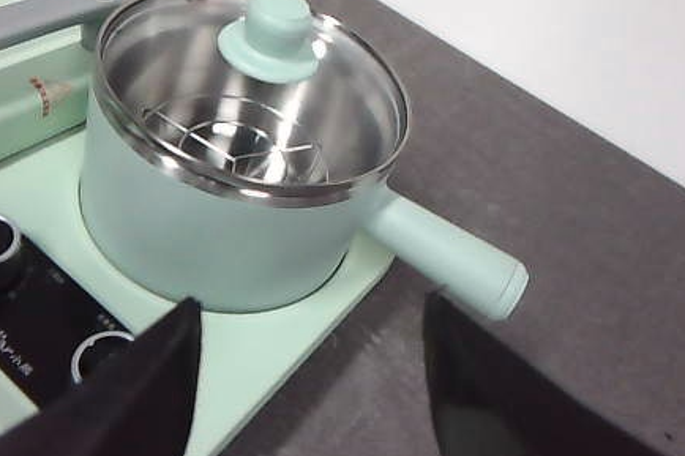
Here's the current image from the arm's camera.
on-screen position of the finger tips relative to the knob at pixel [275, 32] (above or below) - below
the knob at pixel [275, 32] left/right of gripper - left
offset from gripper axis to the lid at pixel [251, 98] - 3 centimetres left; 5 centimetres down
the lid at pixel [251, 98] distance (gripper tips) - 29 centimetres
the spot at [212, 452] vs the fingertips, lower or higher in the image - lower
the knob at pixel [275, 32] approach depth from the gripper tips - 22 centimetres
